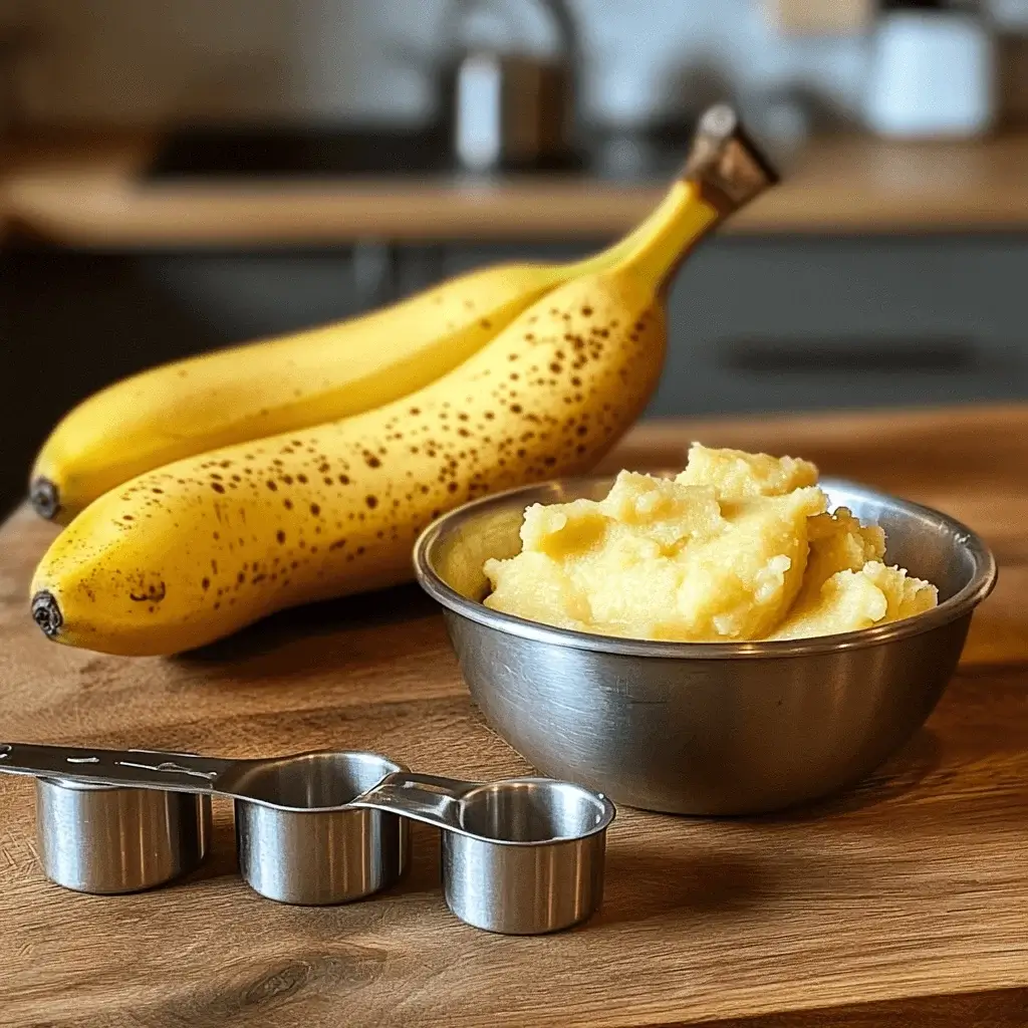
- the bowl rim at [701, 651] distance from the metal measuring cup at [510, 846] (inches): 2.2
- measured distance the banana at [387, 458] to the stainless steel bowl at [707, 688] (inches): 6.7
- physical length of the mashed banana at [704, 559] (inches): 3.7
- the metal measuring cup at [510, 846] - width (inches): 1.2
